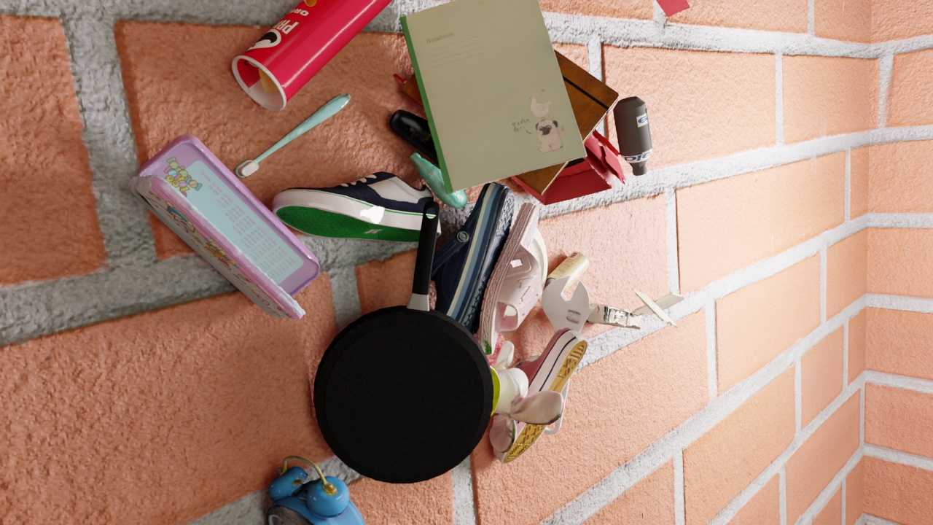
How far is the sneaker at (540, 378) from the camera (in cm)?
105.2
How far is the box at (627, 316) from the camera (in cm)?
113.2
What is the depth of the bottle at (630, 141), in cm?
95.4
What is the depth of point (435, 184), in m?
0.875
